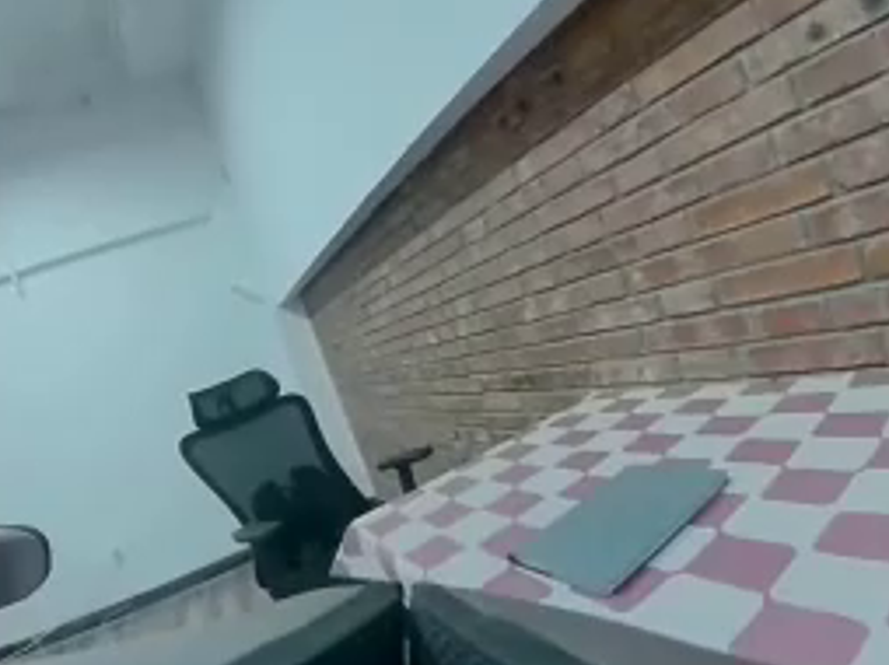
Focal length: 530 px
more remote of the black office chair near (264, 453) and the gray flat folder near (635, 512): The black office chair
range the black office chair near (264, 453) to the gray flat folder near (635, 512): 1.499 meters
